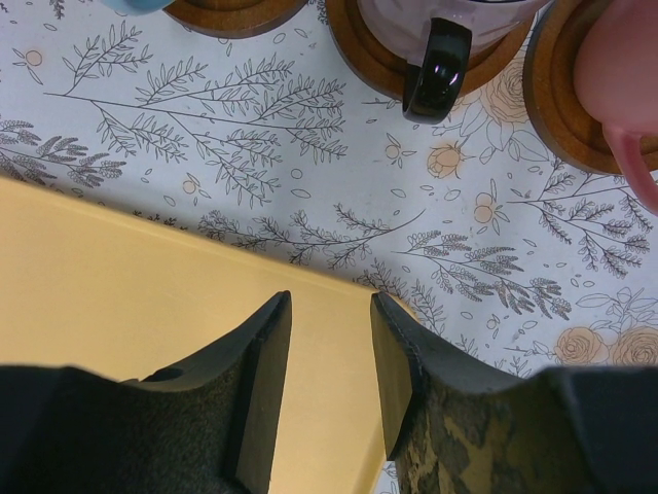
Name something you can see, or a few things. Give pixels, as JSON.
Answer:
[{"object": "purple-grey cup", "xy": [411, 11]}]

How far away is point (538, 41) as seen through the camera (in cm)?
20.7

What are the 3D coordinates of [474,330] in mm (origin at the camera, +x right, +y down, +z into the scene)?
(87, 48, 245)

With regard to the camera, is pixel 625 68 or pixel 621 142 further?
pixel 621 142

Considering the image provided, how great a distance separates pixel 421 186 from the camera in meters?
0.230

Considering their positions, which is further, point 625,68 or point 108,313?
point 108,313

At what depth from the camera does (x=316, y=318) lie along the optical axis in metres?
0.242

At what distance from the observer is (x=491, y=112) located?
0.223m

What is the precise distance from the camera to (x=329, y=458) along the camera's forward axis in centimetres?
25.7

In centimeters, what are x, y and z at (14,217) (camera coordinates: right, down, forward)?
(-18.4, -2.0, 23.1)

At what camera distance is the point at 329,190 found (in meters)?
0.230

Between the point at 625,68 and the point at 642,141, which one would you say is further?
the point at 642,141

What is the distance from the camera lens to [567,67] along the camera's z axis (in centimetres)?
20.9

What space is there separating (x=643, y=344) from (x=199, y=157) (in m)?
0.290

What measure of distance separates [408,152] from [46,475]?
0.219 metres

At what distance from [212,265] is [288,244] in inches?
1.83

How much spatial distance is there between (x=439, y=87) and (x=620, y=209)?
0.534 ft

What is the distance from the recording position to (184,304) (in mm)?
240
